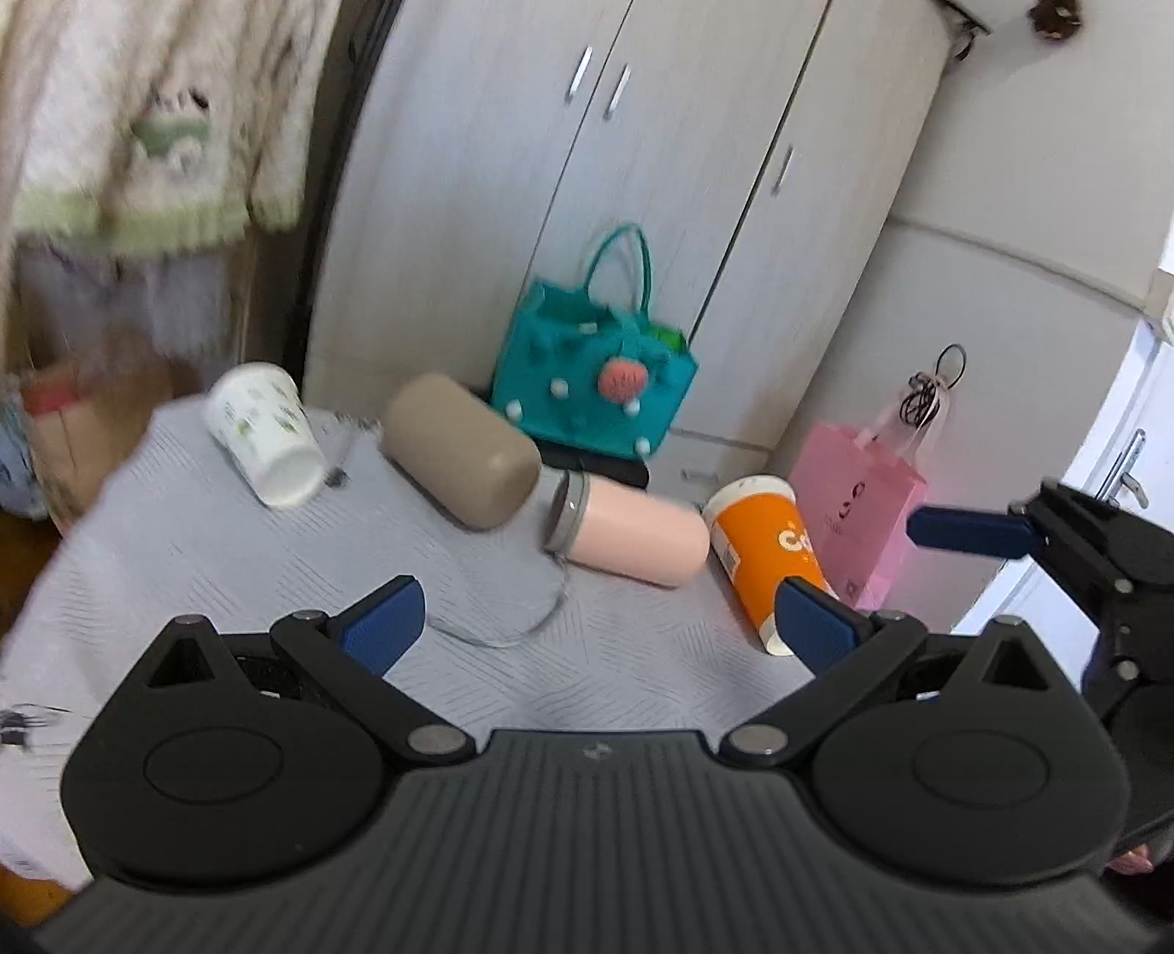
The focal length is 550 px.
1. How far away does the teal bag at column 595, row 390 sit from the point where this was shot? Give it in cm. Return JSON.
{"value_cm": 84.1}
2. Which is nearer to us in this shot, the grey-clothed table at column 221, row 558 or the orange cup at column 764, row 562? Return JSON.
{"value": "grey-clothed table"}
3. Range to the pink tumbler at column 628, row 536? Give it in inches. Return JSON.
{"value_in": 14.7}
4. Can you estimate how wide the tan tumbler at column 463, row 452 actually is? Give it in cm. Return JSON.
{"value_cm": 7.6}
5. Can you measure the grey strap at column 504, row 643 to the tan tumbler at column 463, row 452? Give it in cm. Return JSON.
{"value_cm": 12.9}
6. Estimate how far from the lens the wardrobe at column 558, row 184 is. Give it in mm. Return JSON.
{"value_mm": 839}
